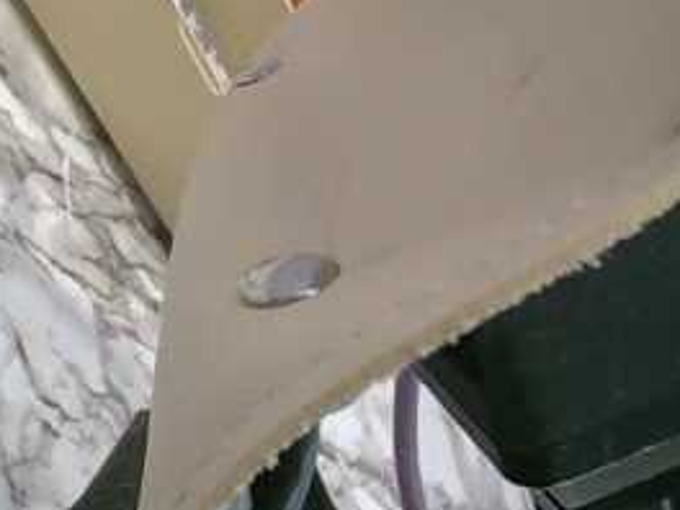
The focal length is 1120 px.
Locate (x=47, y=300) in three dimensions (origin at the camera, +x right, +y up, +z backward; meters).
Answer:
(-0.076, -0.012, -0.283)

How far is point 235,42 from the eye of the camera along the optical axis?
41.4cm

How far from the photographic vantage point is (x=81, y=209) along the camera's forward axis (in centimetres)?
31.1

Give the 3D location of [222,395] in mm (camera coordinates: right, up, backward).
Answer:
(-9, -10, -80)

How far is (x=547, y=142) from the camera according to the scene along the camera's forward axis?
0.074 meters

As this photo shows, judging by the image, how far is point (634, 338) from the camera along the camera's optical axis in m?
0.099

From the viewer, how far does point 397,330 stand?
72 millimetres

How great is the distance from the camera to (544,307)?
0.096 metres

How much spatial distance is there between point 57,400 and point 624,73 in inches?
8.97

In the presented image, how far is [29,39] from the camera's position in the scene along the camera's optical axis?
0.311m

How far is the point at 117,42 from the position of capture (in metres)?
0.310

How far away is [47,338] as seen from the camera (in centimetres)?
27.7

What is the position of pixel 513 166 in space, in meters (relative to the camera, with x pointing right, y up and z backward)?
(0.011, 0.006, -0.075)
